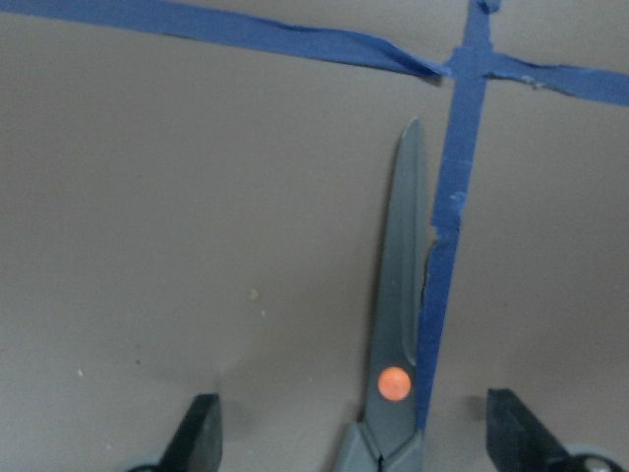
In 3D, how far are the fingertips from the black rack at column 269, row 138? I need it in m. not in frame
Give the pixel coordinates of any blades. column 398, row 315
